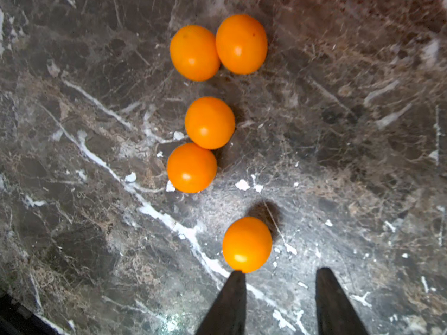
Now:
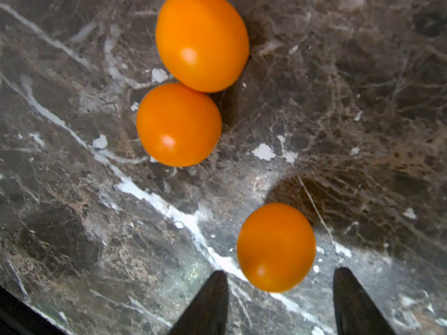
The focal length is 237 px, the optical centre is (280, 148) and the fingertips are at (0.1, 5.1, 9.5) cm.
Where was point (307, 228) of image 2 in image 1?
[269, 234]
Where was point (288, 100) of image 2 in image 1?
[258, 154]
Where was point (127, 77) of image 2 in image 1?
[156, 136]
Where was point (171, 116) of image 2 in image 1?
[189, 163]
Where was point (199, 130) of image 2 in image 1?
[204, 170]
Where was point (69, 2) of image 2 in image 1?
[123, 89]
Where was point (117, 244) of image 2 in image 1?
[132, 254]
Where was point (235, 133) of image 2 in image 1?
[224, 173]
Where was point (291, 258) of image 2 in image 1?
[259, 256]
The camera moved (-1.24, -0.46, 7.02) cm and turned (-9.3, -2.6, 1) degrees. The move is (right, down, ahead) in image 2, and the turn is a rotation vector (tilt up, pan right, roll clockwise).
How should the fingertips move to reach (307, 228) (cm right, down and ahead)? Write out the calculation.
In image 1: (269, 234)
Lens distortion: small, but non-square pixels can throw off triangulation
Depth ≈ 9.8 cm
Right of the camera ≈ 1.1 cm
Down from the camera ≈ 3.1 cm
From the fingertips = (right, down, depth) − fingertips = (1.1, 3.1, 9.8) − (0.1, 5.1, 9.5) = (1.0, -2.0, 0.3) cm
Between the fingers? maybe
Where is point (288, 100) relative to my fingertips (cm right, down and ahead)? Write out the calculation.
In image 1: (258, 154)
Lens distortion: small
Corrected for the turn = (258, 154) rotated by (9.3, 2.6, -1) degrees = (268, 116)
Shift in x = 268 − 288 = -20 px
Pixels from centre = 268 − 280 = -12 px
Depth = (focal length × move right − pixels from centre × move ahead) ÷ shift = (237 × (-1.24) − (-12) × 7.02) ÷ (-20) = (-293.88 − (-84.24)) ÷ (-20) = -209.64 ÷ (-20) = 10.5 cm
Right of the camera = (x − centre x) × depth ÷ focal length = (288 − 280) × 10.5 ÷ 237 = 0.4 cm
Down from the camera = (y − centre y) × depth ÷ focal length = (100 − 148) × 10.5 ÷ 237 = -2.1 cm
From the fingertips = (right, down, depth) − fingertips = (0.4, -2.1, 10.5) − (0.1, 5.1, 9.5) = (0.3, -7.2, 1.0) cm
Between the fingers? no
